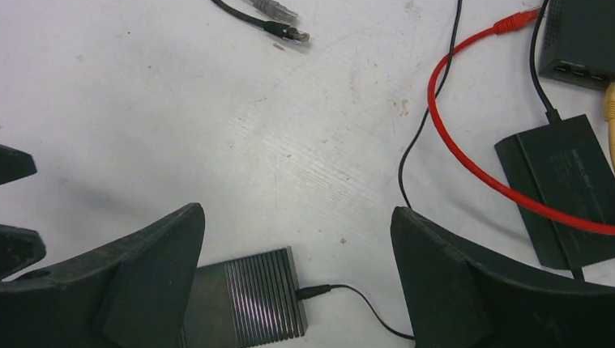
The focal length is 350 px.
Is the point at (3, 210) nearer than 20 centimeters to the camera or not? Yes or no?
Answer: no
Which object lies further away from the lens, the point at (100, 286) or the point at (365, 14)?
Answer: the point at (365, 14)
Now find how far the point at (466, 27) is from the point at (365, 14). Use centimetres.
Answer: 9.3 centimeters
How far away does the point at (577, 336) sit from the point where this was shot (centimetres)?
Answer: 5.4 centimeters
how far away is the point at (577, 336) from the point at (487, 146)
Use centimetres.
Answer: 27.5 centimeters
